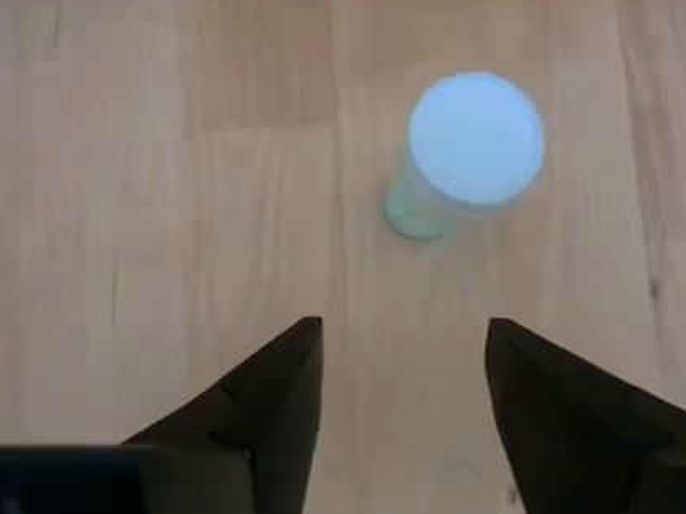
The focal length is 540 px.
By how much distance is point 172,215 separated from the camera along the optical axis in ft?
0.52

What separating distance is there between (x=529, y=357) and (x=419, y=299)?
0.07 meters

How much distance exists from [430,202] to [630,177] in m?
0.10

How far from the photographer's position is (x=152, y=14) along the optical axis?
165 millimetres

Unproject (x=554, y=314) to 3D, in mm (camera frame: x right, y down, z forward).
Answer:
(65, 18, 161)

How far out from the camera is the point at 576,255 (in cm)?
16.4

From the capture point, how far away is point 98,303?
0.504ft

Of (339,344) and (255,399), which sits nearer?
(255,399)

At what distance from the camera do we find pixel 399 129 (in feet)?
0.54

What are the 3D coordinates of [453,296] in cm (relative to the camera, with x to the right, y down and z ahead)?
(3.3, 1.2, 16.0)

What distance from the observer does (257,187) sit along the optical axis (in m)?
0.16

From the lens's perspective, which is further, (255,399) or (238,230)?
(238,230)

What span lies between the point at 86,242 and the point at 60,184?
0.062 feet

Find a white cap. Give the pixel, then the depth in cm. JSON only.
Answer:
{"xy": [470, 152], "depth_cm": 10.1}

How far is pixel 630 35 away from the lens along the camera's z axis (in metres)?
0.17

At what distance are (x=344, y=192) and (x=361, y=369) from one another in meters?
0.05

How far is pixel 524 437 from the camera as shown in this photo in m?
0.09
